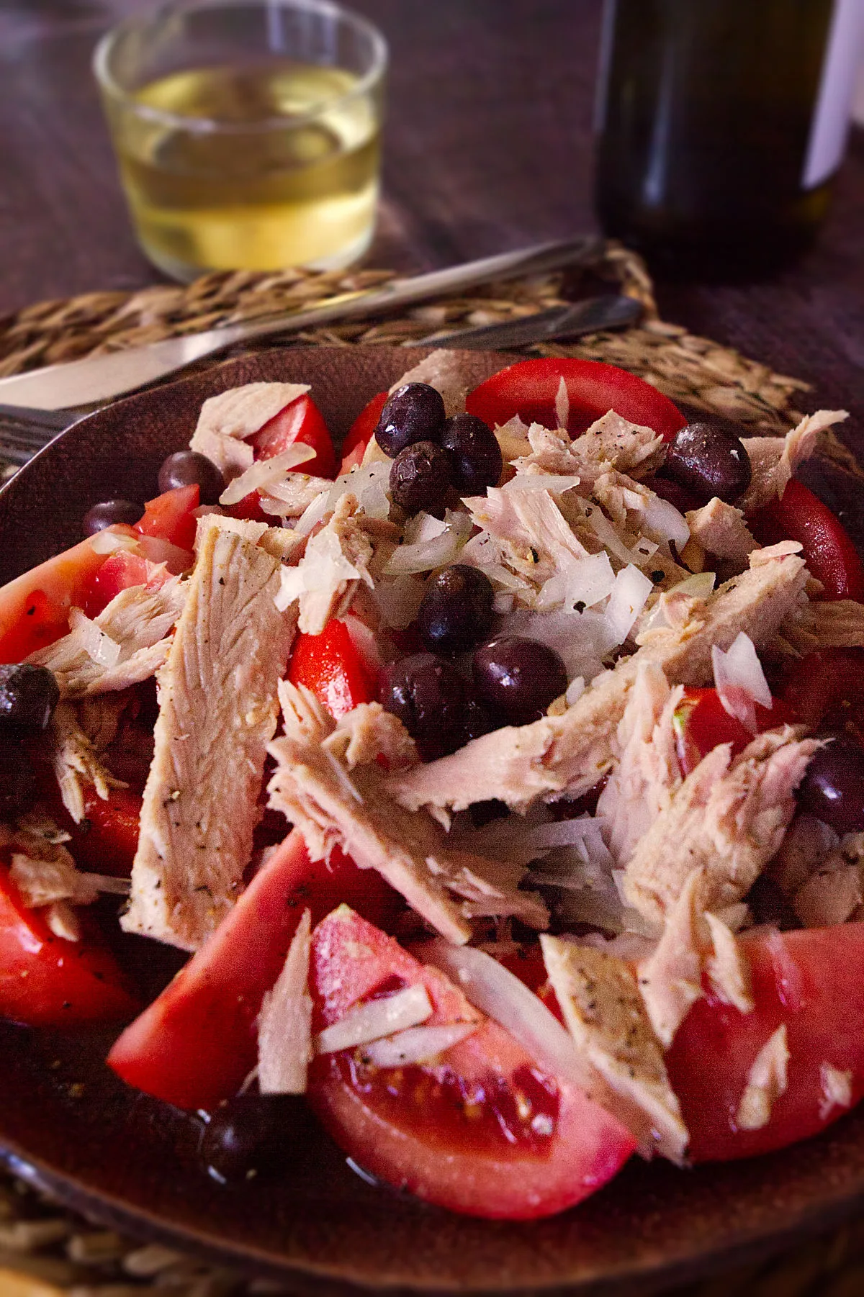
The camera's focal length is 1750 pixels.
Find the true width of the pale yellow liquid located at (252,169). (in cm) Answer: 7.2 cm
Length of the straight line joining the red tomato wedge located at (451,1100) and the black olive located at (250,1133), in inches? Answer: 1.2 in
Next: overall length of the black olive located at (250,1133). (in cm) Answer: 1.8 cm
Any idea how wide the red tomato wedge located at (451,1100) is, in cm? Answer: 2.9 cm
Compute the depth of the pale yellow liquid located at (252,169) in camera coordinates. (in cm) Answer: 48.2 cm
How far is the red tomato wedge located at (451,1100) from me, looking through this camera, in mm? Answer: 265 mm
